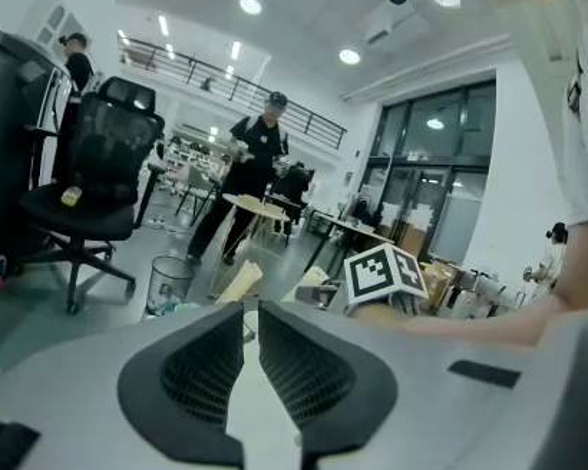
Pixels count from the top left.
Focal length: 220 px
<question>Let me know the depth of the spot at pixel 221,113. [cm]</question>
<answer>496.5</answer>
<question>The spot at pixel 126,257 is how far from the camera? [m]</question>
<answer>1.315</answer>
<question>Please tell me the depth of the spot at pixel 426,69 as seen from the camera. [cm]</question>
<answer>381.5</answer>
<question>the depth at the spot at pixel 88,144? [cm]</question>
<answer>78.0</answer>
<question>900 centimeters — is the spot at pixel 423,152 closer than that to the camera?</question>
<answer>yes</answer>
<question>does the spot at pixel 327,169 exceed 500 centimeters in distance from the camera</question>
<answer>yes</answer>
